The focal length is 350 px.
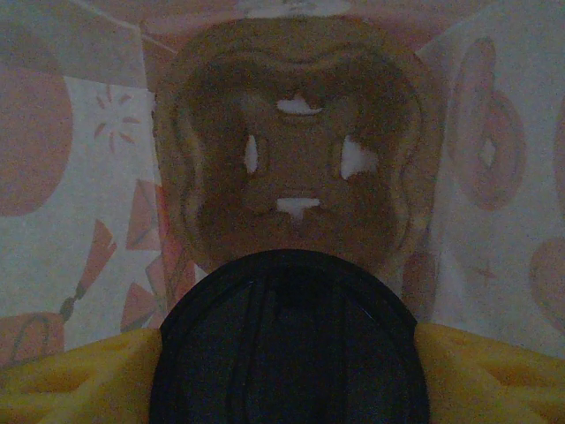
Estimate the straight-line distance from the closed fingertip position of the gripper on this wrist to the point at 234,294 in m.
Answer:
0.020

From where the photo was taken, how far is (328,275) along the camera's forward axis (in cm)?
9.6

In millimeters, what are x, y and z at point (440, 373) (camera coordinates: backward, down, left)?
(-77, 36, -35)

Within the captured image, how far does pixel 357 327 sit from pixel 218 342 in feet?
0.120

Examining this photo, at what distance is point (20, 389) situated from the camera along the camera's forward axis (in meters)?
0.063

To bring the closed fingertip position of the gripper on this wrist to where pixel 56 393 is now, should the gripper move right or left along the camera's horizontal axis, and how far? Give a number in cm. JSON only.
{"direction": "left", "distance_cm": 4.2}

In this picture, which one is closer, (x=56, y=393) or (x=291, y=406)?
(x=56, y=393)

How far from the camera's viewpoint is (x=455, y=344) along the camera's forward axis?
0.077 metres

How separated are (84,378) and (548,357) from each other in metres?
0.094

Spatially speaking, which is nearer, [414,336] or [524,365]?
[524,365]

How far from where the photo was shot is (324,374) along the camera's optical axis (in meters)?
0.085

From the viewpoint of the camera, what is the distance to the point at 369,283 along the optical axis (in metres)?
0.095

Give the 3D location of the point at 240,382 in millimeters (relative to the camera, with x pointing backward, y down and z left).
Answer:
(-85, 42, 11)

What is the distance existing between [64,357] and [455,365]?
0.082 m

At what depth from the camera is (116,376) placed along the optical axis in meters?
0.069

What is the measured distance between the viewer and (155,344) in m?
0.088

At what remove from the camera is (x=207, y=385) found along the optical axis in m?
0.085

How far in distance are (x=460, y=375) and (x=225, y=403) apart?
0.177 ft

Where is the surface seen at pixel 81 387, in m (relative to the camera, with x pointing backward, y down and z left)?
(-0.062, 0.032, 0.037)

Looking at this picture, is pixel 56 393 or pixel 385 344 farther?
pixel 385 344

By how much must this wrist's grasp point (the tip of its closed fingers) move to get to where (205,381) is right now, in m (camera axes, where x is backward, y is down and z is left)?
(0.008, 0.007, 0.021)

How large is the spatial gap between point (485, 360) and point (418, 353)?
0.066 feet

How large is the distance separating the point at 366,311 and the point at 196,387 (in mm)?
48

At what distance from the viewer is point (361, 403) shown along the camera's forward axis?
0.276 feet
